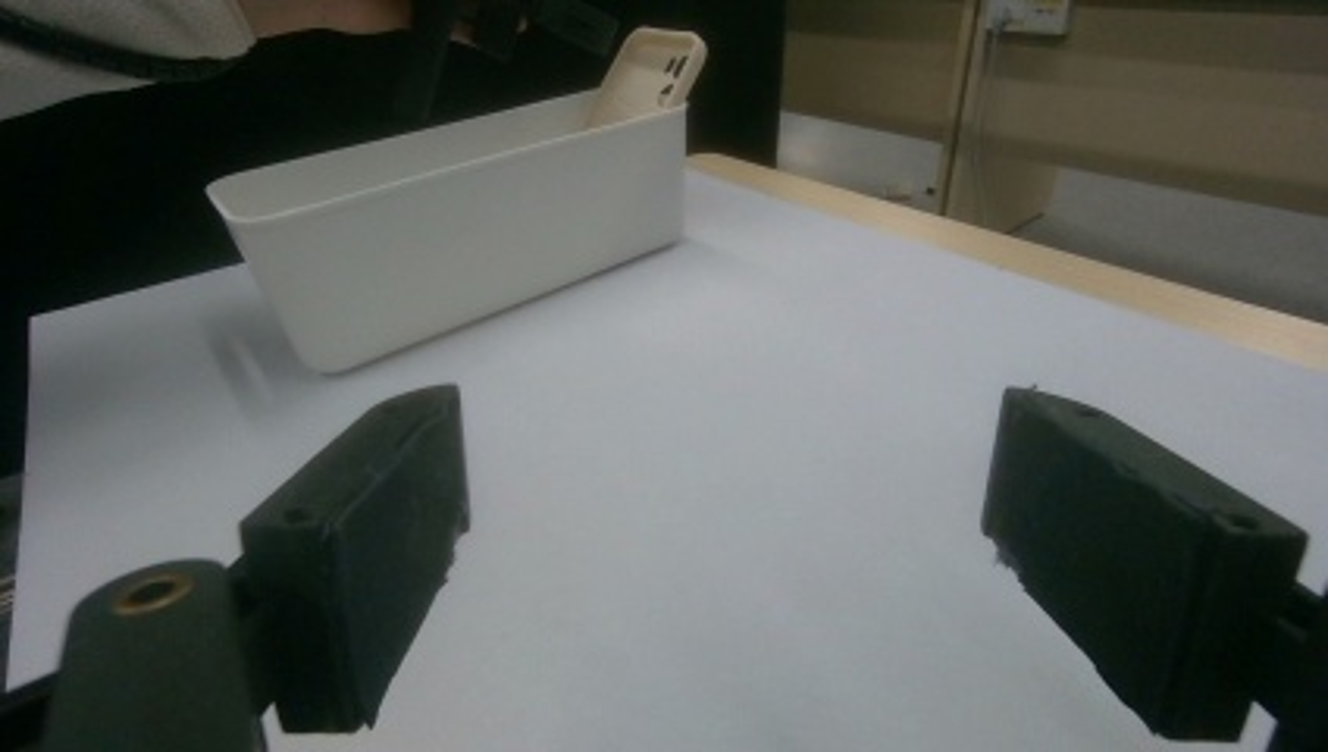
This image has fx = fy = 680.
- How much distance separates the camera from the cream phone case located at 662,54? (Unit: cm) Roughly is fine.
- Depth: 46 centimetres.
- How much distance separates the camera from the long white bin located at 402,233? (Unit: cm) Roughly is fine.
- Depth: 36 centimetres.
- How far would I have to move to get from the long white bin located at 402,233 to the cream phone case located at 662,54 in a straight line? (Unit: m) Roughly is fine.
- 0.22 metres or so.
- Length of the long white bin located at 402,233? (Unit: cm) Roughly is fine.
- Around 26 centimetres, longest side.
